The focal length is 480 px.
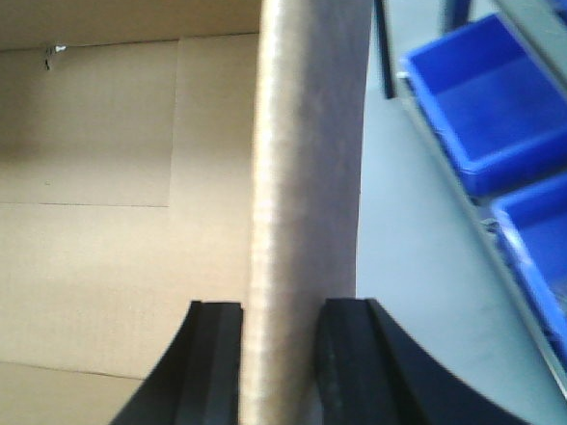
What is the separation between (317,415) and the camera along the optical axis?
0.12m

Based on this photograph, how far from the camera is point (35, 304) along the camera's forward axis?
356 mm

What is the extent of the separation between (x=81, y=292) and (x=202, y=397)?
0.973 feet

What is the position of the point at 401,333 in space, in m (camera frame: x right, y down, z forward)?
(0.023, 0.024, 0.094)

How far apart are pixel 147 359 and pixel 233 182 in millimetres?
134

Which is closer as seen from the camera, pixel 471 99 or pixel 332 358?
pixel 332 358

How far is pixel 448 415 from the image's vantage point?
0.07 m

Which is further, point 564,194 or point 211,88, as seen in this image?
point 564,194

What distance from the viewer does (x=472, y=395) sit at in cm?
7.5

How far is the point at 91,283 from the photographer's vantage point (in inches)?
13.51

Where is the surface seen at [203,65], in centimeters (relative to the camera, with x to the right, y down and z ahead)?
(-5.6, -10.5, 33.5)

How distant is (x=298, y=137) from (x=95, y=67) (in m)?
0.32

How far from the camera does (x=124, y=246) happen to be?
1.104 ft

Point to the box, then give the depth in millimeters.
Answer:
[307, 130], 103 millimeters

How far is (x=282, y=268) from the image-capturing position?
0.304ft

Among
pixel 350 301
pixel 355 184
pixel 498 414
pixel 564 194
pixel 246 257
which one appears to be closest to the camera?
pixel 498 414

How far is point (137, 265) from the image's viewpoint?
13.20 inches

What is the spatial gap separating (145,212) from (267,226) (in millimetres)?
265
